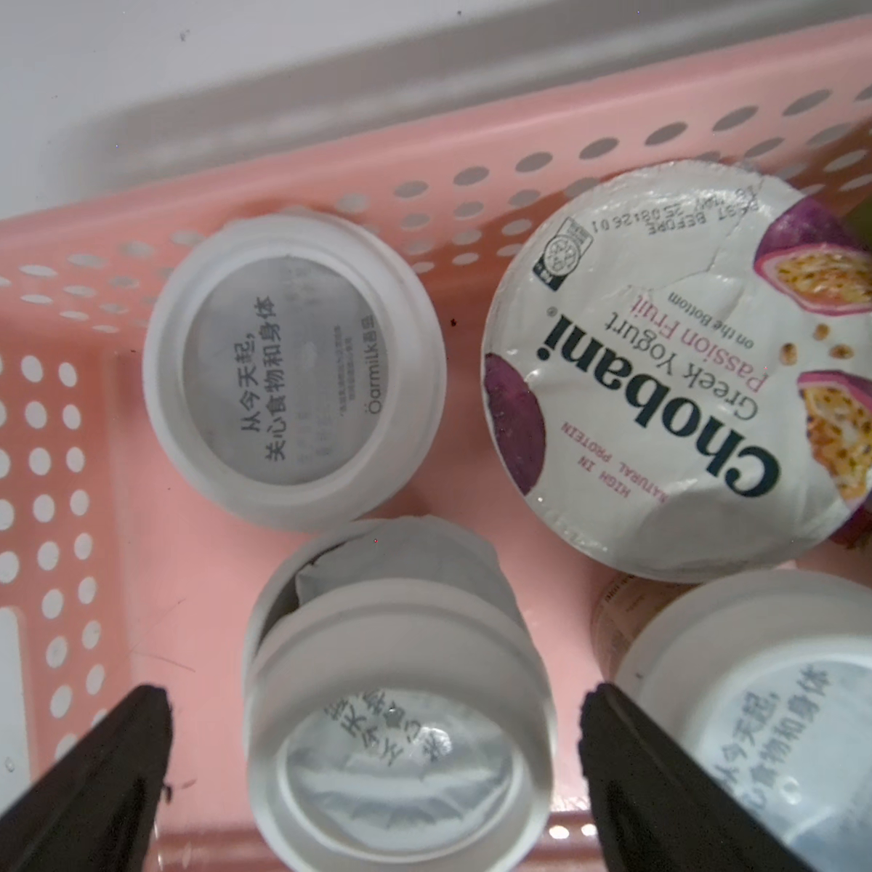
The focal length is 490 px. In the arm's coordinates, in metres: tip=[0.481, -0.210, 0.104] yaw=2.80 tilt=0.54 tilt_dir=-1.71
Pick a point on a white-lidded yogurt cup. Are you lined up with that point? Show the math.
White-lidded yogurt cup: at (395, 725)
Spot straight below the gripper: (376, 702)
Error right in the image ≈ 0.003 m
Error up in the image ≈ -0.006 m
Image right, in the arm's axes = (cos(yaw), sin(yaw)) = (cos(2.80), sin(2.80)) = (-0.942, 0.335)
Image up, in the arm's axes = (-sin(yaw), cos(yaw)) = (-0.335, -0.942)
Move = error right · image right + error up · image up = 0.003 · (-0.942, 0.335) + (-0.006) · (-0.335, -0.942) = (-0.001, 0.007) m
Target = tip + move = (0.481, -0.210) + (-0.001, 0.007) = (0.480, -0.203) m
Length of the move = √((-0.001)² + 0.007²) = 0.007 m
Lined up (within 0.02 m)? 0.007 < 0.02, so yes
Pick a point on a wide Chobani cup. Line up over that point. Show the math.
Wide Chobani cup: at (689, 369)
Spot straight below the gripper: (376, 702)
Error right in the image ≈ 0.074 m
Error up in the image ≈ 0.064 m
Image right, in the arm's axes = (cos(yaw), sin(yaw)) = (cos(2.80), sin(2.80)) = (-0.942, 0.335)
Image up, in the arm's axes = (-sin(yaw), cos(yaw)) = (-0.335, -0.942)
Move = error right · image right + error up · image up = 0.074 · (-0.942, 0.335) + 0.064 · (-0.335, -0.942) = (-0.091, -0.035) m
Target = tip + move = (0.481, -0.210) + (-0.091, -0.035) = (0.390, -0.245) m
Length of the move = √((-0.091)² + (-0.035)²) = 0.097 m
Lined up already (within 0.02 m)? 0.097 ≥ 0.02, so no
